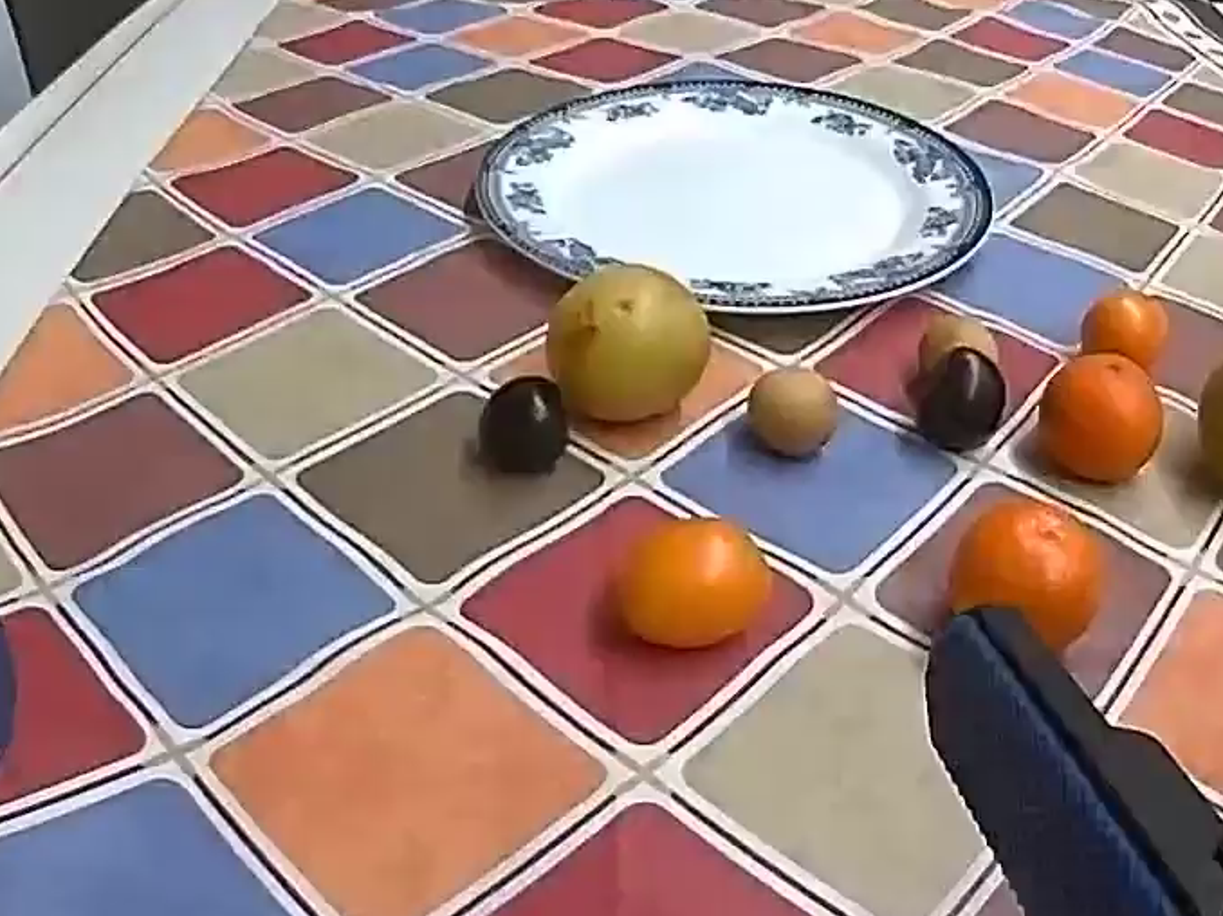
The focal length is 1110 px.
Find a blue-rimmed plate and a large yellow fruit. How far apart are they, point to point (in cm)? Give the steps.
Blue-rimmed plate: at (769, 199), depth ≈ 45.5 cm
Large yellow fruit: at (628, 336), depth ≈ 31.1 cm
Offset across the image ≈ 9.6 cm
Depth offset = 45.5 - 31.1 = 14.4 cm
Total distance = √(offset across the image² + depth offset²) = √(9.6² + 14.4²) = 17.3 cm
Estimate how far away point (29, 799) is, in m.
0.223
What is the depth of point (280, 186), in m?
0.500
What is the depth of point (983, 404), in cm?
30.2
